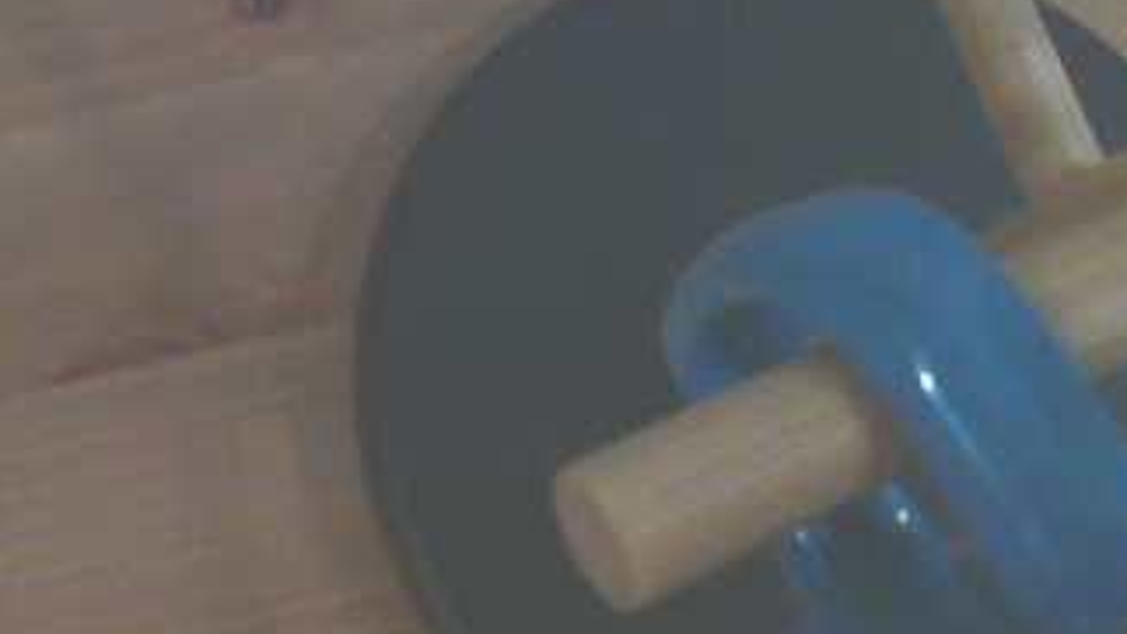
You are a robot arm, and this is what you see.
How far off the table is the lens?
0.370 meters

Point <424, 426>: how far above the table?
0.016 meters

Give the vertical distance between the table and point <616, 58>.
0.016 meters

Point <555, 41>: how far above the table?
0.016 meters

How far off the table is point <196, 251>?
0.000 meters

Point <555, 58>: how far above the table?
0.016 meters

